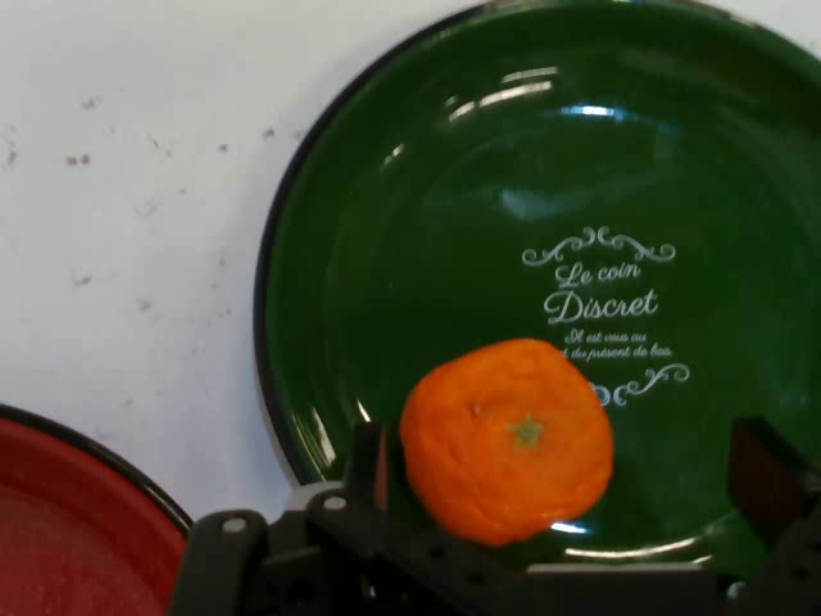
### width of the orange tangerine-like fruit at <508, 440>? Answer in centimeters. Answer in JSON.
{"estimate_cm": 6.0}

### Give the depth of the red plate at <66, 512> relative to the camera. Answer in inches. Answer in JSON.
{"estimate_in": 9.5}

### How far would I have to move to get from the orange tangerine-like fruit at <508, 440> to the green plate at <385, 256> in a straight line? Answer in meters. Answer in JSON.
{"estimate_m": 0.091}

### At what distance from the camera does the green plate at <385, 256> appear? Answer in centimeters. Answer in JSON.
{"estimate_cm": 27.7}

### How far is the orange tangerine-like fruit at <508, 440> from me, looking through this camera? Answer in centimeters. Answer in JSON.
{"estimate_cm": 21.4}

